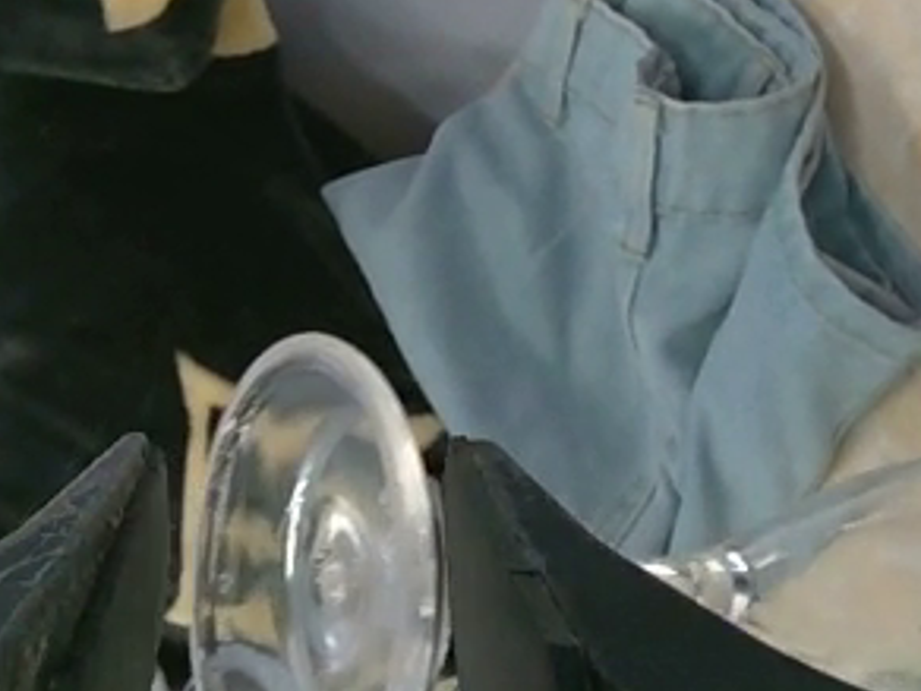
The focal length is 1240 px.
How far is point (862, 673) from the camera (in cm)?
38.9
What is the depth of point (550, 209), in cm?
51.0
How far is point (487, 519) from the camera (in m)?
0.114
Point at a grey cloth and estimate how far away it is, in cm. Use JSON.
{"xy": [641, 282], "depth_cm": 42.9}
